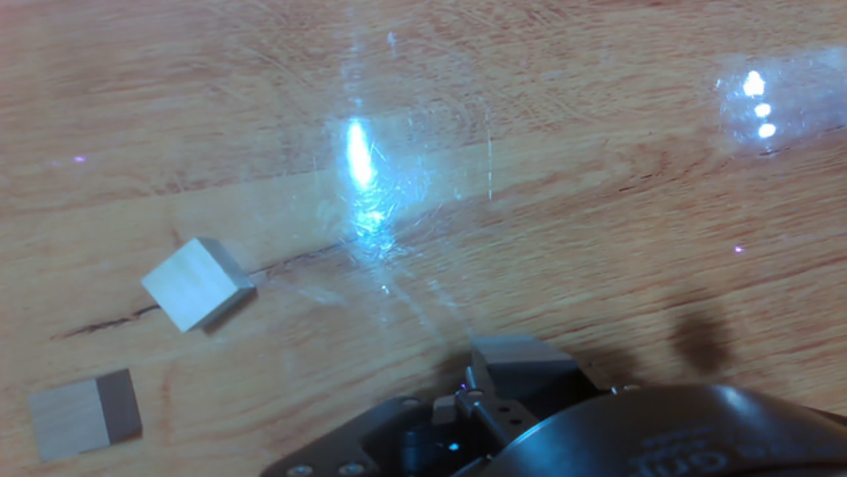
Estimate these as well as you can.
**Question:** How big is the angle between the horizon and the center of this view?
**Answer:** 88°

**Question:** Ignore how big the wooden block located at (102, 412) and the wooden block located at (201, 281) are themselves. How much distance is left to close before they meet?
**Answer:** 4.0cm

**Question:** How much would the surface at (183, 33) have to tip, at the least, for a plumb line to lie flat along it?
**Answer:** 90°

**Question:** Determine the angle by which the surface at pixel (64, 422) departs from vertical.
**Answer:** 88°

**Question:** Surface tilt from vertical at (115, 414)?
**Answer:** 0°

